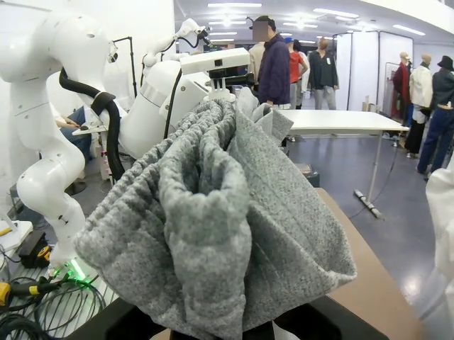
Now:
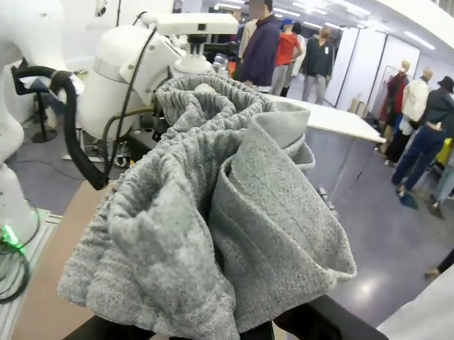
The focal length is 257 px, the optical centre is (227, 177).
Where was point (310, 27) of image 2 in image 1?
[304, 44]
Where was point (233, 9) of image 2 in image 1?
[227, 42]
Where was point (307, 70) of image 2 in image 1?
[315, 84]
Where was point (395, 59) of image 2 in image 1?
[392, 54]
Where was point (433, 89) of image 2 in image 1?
[435, 72]
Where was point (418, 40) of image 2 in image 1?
[408, 30]
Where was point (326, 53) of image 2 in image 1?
[329, 63]
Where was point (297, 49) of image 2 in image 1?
[302, 66]
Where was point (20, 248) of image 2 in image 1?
[91, 283]
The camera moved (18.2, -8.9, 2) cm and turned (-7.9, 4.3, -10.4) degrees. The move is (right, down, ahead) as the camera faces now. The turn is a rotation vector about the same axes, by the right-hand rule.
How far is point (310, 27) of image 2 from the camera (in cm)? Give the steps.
In image 1: (304, 44)
Lens distortion: too large to triangulate
Estimated depth ≈ 508.3 cm
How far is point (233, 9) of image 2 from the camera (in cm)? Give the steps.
In image 1: (227, 42)
Lens distortion: too large to triangulate
Estimated depth ≈ 478.2 cm
